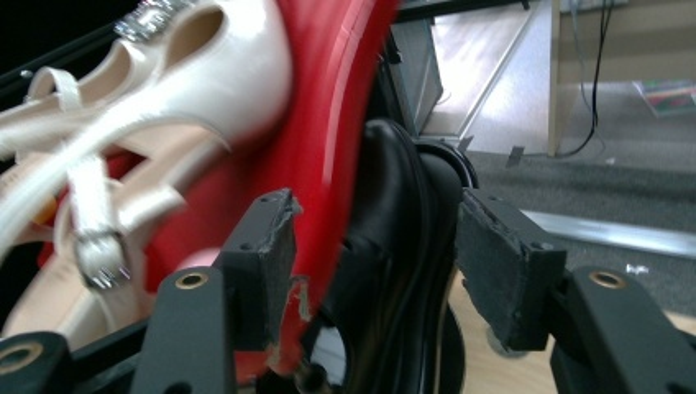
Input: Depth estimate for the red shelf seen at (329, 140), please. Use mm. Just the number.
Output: 157
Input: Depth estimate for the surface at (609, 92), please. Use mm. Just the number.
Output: 1674
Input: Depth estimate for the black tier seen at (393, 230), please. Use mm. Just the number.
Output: 295
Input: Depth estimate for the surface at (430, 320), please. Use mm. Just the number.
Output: 298
